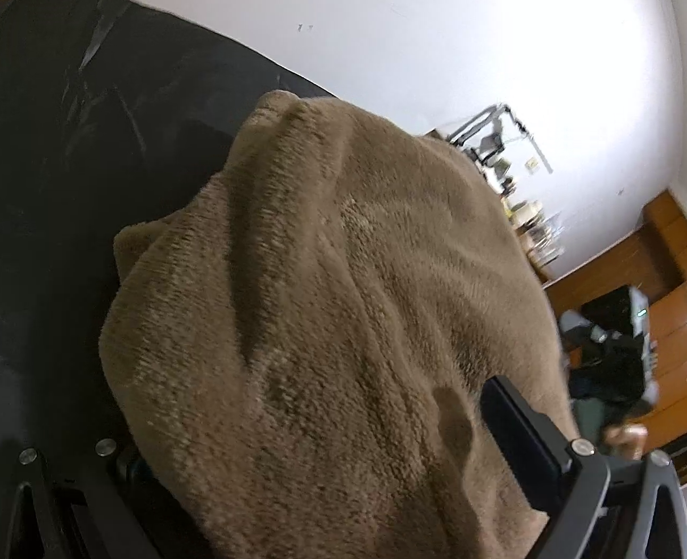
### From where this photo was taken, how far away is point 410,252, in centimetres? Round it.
11

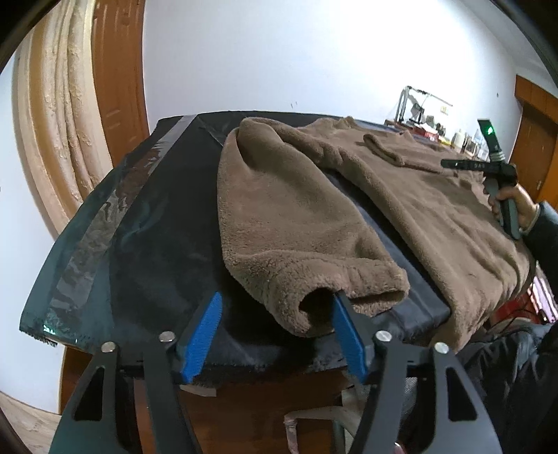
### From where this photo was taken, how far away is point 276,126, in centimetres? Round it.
27

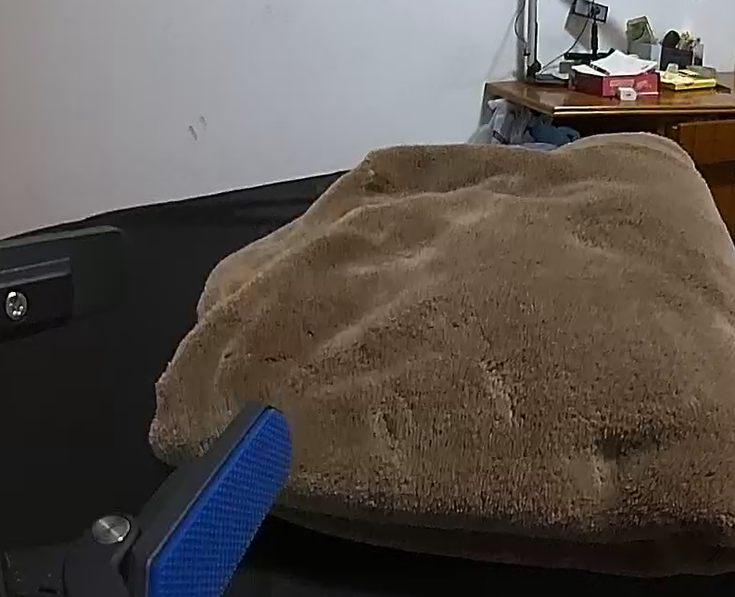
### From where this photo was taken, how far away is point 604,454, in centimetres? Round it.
17

